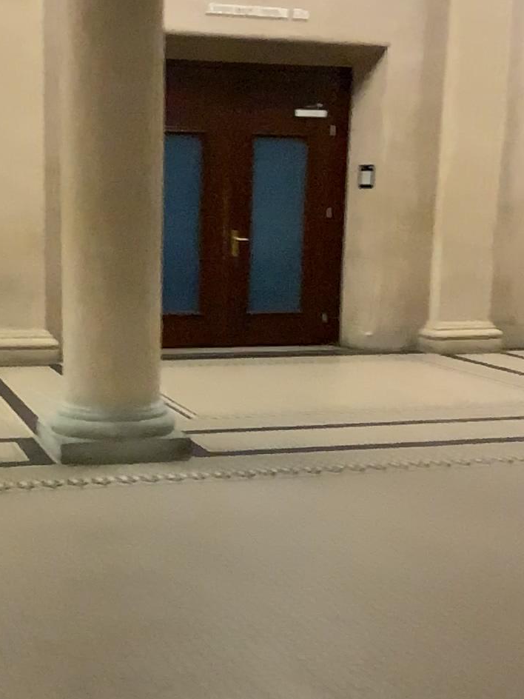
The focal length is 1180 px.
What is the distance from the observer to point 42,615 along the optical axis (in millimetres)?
3803

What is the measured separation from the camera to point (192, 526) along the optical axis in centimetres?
491

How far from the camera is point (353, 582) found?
4.30 meters

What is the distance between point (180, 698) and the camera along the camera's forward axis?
3211 millimetres
